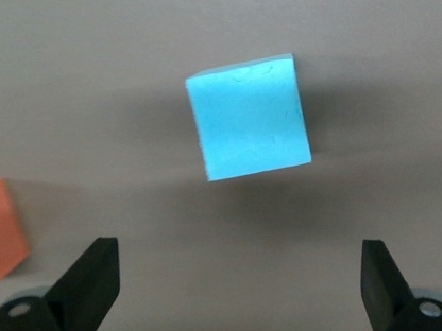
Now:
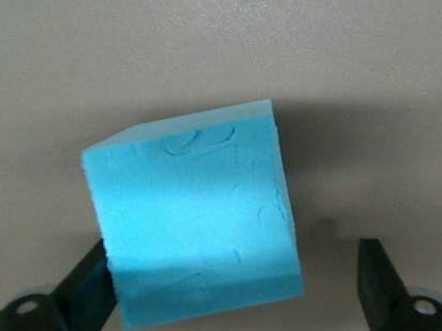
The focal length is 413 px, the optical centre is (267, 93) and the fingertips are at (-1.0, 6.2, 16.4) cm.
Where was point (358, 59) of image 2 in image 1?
[352, 26]
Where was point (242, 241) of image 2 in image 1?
[276, 131]
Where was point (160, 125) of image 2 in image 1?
[227, 67]
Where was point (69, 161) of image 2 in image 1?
[165, 103]
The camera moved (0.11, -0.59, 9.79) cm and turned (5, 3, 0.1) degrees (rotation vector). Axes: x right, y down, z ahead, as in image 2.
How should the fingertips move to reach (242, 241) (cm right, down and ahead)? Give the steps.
In image 1: (276, 131)
Lens distortion: small
Without the rotation = (276, 131) rotated by (-5, -3, -0.1) degrees = (254, 168)
Shift in y = 168 - 241 = -73 px
Pixels from centre = 168 - 93 = 75 px
Depth = (focal length · move down - pixels from centre · move ahead) / shift = (413 · (-0.59) - 75 · 9.79) / (-73) = (-243.67 - 734.25) / (-73) = -977.92 / (-73) = 13.4 cm
Right of the camera = (x - centre x) · depth / focal length = (242 - 267) · 13.4 / 413 = -0.8 cm
Down from the camera = (y - centre y) · depth / focal length = (241 - 93) · 13.4 / 413 = 4.8 cm
From the fingertips = (right, down, depth) - fingertips = (-0.8, 4.8, 13.4) - (-1.0, 6.2, 16.4) = (0.2, -1.4, -3.0) cm
Between the fingers? maybe
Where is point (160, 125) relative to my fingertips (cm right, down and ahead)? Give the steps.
In image 1: (227, 67)
Lens distortion: small
Without the rotation = (227, 67) rotated by (-5, -3, -0.1) degrees = (205, 103)
Shift in x = 205 - 160 = 45 px
Pixels from centre = 205 - 267 = -62 px
Depth = (focal length · move right - pixels from centre · move ahead) / shift = (413 · 0.11 - (-62) · 9.79) / 45 = (45.43 - (-606.98)) / 45 = 652.41 / 45 = 14.5 cm
Right of the camera = (x - centre x) · depth / focal length = (160 - 267) · 14.5 / 413 = -3.8 cm
Down from the camera = (y - centre y) · depth / focal length = (125 - 93) · 14.5 / 413 = 1.1 cm
From the fingertips = (right, down, depth) - fingertips = (-3.8, 1.1, 14.5) - (-1.0, 6.2, 16.4) = (-2.8, -5.1, -1.9) cm
Between the fingers? no
